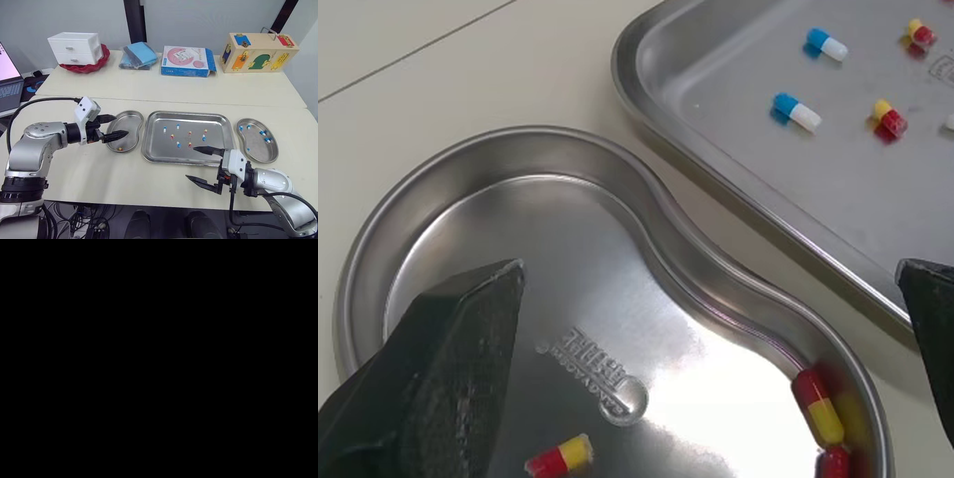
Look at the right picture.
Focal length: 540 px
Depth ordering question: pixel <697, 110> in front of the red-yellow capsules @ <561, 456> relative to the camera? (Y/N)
N
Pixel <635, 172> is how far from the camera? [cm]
19.6 centimetres
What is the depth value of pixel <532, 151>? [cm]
20.1 centimetres
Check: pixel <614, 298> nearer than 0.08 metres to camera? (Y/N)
N
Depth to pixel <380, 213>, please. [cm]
17.9 centimetres
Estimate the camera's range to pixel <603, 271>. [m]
0.188 metres
